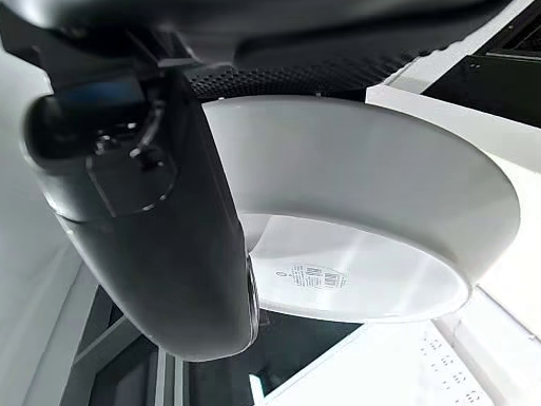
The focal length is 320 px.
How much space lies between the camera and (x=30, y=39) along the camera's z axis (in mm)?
46

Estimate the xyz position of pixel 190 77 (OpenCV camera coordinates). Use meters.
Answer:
(-0.015, -0.023, 0.059)

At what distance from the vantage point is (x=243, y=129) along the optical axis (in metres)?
0.109

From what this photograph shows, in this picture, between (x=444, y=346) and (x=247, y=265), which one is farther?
(x=444, y=346)

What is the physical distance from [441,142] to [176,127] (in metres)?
0.090

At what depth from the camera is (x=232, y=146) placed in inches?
4.32

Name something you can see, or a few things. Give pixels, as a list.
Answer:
- plate (371,212)

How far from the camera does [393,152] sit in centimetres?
10.4

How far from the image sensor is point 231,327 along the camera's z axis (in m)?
0.080

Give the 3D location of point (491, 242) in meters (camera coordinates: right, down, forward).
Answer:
(0.087, 0.015, 0.125)

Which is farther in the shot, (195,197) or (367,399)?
(367,399)

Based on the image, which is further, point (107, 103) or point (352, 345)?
point (352, 345)

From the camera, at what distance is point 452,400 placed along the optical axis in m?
0.594

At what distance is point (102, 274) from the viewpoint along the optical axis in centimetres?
6.1

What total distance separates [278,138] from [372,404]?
0.793 metres

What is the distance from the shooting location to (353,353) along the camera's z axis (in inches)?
31.82

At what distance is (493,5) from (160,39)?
0.050 meters

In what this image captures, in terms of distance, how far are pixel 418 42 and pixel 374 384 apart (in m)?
0.833
